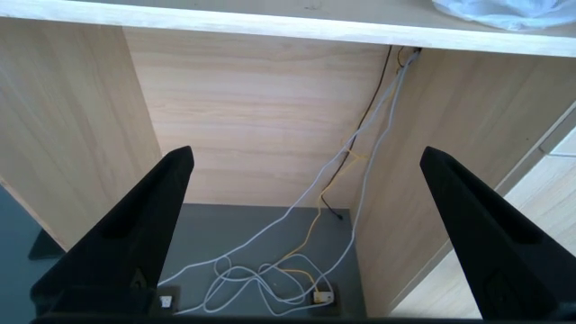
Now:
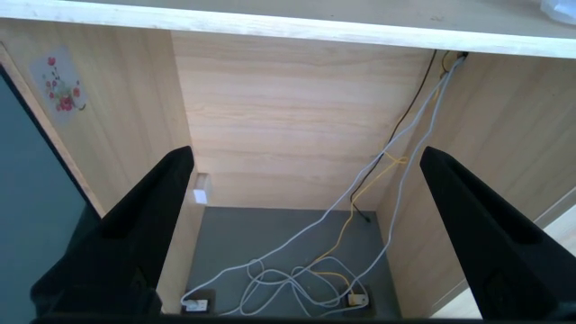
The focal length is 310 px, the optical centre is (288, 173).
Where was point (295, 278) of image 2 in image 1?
[261, 275]
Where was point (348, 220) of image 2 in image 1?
[317, 218]
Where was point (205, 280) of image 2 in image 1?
[168, 276]
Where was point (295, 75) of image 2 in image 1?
[253, 70]
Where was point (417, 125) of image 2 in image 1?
[380, 121]
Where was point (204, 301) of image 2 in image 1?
[168, 298]
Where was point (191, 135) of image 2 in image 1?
[155, 131]
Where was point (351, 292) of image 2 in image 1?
[315, 289]
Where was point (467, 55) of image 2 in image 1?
[421, 50]
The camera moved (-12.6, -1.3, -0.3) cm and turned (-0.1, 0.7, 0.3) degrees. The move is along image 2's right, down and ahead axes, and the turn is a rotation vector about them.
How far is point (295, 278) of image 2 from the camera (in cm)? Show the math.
In image 1: (261, 275)
Lens distortion: small
Without the rotation = (261, 275) rotated by (0.1, -0.7, -0.3) degrees = (258, 275)
Shift in x = 258 - 295 = -37 px
Pixels from centre = 258 - 288 = -30 px
Depth = (focal length * move right - pixels from centre * move ahead) / shift = (310 * (-12.6) - (-30) * (-0.3)) / (-37) = (-3906 - 9) / (-37) = -3915 / (-37) = 105.8 cm
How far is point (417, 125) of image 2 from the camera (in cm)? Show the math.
In image 1: (380, 121)
Lens distortion: small
Without the rotation = (380, 121) rotated by (0.1, -0.7, -0.3) degrees = (376, 120)
Shift in x = 376 - 417 = -41 px
Pixels from centre = 376 - 288 = 88 px
Depth = (focal length * move right - pixels from centre * move ahead) / shift = (310 * (-12.6) - 88 * (-0.3)) / (-41) = (-3906 - (-26.4)) / (-41) = -3879.6 / (-41) = 94.6 cm
